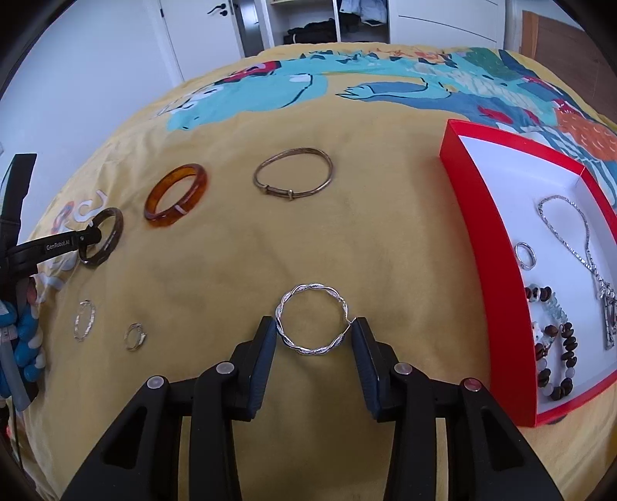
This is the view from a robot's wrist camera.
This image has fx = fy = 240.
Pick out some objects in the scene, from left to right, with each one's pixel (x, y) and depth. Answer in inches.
- amber bangle: [167, 217], 6.9 in
- silver ring: [267, 189], 7.0 in

